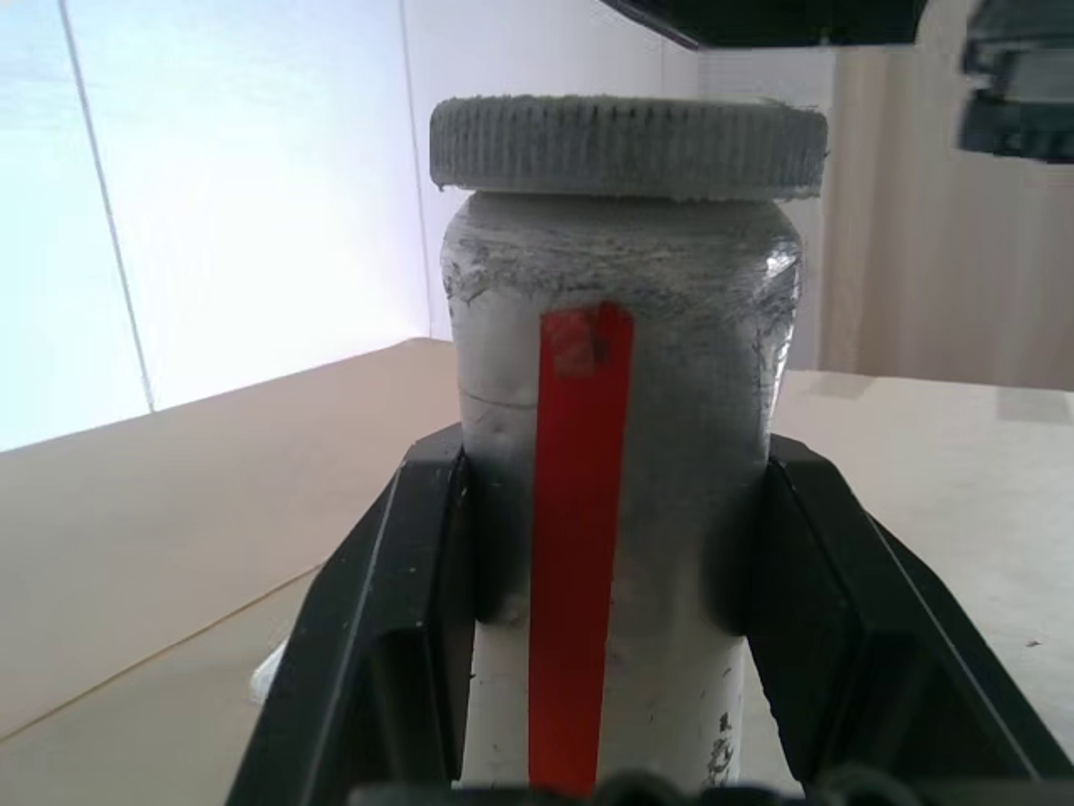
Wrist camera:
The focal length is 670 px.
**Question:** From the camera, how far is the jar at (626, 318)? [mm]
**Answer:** The depth is 66 mm.

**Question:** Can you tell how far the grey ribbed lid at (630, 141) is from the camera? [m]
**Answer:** Its depth is about 0.063 m.

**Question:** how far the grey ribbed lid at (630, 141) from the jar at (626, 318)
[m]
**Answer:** Around 0.017 m, point to point.

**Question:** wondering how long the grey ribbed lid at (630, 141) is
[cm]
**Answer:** That's around 4.2 cm.

